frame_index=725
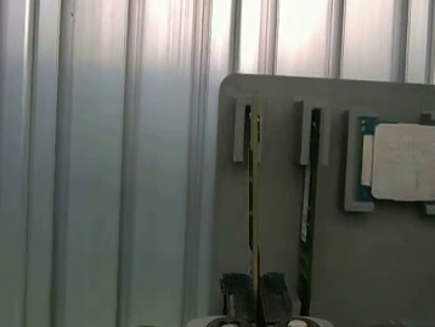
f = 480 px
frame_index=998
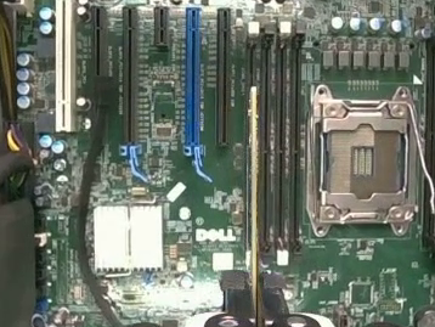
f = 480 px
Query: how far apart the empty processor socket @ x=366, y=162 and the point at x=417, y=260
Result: 80 millimetres
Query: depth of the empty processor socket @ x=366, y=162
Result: 324 millimetres
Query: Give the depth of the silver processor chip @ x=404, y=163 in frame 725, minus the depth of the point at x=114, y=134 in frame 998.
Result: -55 millimetres
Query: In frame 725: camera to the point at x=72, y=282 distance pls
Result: 292 millimetres
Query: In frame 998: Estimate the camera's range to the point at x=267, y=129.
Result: 320 millimetres
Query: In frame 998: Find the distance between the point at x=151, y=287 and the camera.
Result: 328 millimetres
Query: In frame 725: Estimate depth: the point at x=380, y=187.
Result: 265 millimetres
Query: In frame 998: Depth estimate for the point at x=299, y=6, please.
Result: 317 millimetres
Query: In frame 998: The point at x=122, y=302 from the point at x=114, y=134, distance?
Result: 113 millimetres
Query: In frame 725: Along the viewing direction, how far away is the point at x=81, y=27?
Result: 283 millimetres
